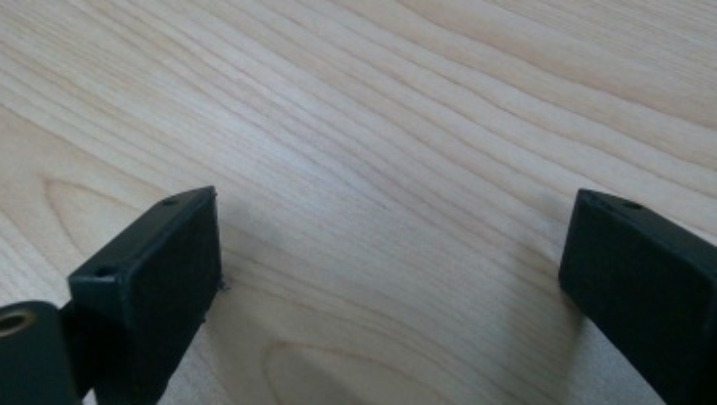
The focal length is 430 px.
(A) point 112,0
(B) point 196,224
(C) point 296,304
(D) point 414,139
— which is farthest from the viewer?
(A) point 112,0

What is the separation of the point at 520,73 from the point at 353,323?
0.091 metres

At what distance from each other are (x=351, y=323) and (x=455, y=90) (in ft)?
0.245

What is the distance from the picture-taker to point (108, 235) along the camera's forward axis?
0.106 meters

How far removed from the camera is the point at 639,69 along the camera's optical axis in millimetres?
132

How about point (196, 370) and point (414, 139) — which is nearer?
point (196, 370)

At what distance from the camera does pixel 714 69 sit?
0.132 meters

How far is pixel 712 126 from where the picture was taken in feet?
0.403

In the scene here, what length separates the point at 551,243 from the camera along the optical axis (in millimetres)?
106

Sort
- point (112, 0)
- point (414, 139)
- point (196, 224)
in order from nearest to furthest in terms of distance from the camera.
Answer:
point (196, 224)
point (414, 139)
point (112, 0)

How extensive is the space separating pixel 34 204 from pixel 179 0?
82 mm

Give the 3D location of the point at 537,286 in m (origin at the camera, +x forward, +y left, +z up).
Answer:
(0.102, -0.042, -0.020)

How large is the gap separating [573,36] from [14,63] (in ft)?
0.589

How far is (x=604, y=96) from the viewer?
127 millimetres

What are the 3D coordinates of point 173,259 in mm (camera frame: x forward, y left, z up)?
(70, 31, -9)

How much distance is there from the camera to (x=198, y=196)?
8.2 centimetres

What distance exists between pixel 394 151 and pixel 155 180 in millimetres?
65

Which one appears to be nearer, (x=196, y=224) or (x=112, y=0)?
(x=196, y=224)

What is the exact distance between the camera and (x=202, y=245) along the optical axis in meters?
0.081

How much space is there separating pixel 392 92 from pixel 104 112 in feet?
0.280

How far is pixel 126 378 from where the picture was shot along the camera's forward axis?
0.061 metres

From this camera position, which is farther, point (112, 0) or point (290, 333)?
point (112, 0)

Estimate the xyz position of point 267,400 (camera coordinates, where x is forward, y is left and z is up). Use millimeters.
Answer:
(90, 19, -42)
